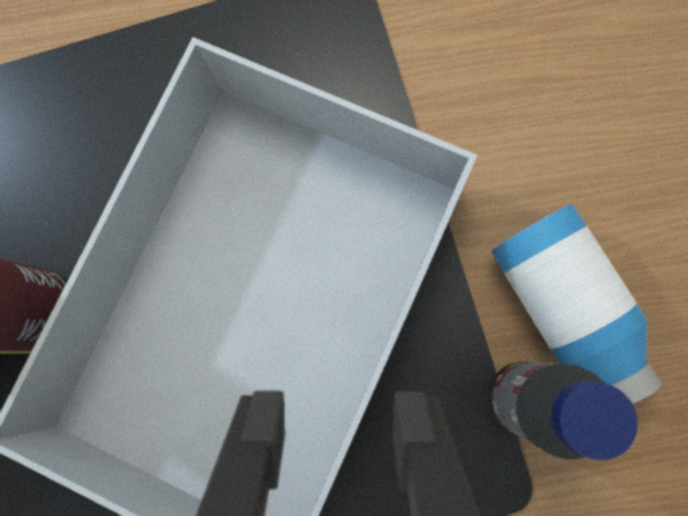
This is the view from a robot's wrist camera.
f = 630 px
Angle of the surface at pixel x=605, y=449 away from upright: 90°
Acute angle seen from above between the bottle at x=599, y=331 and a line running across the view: 61°
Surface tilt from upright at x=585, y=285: 90°
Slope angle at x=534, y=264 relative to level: 37°
